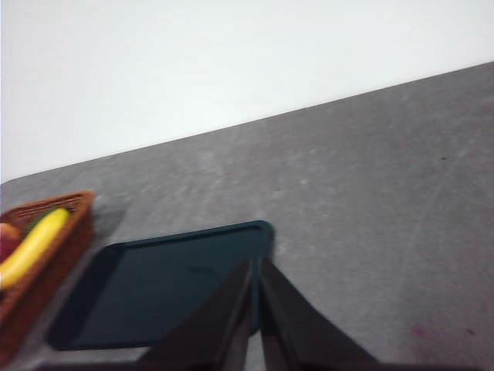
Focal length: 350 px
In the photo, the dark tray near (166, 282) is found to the left of the gripper.
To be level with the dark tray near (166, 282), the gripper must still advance 25 centimetres.
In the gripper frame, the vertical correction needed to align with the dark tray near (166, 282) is 19 centimetres down.
